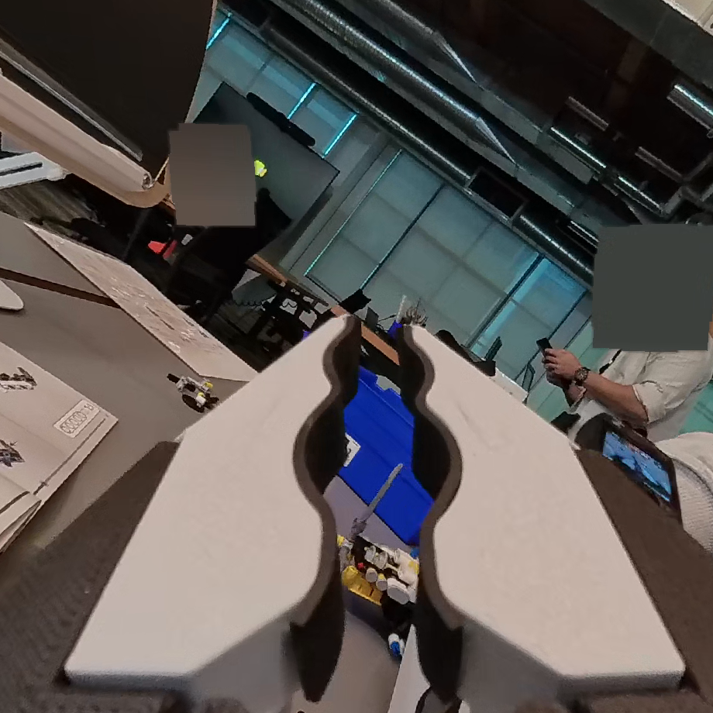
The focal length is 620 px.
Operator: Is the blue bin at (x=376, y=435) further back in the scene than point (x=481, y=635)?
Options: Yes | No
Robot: Yes
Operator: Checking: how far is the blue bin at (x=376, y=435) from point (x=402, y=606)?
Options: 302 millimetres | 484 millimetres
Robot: 302 millimetres
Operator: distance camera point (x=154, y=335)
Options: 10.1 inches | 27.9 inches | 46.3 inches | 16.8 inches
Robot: 27.9 inches
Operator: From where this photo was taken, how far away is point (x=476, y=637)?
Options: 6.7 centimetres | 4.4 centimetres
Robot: 6.7 centimetres
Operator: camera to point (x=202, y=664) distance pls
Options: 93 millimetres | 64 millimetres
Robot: 64 millimetres
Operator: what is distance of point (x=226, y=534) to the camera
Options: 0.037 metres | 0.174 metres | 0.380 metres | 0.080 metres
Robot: 0.080 metres
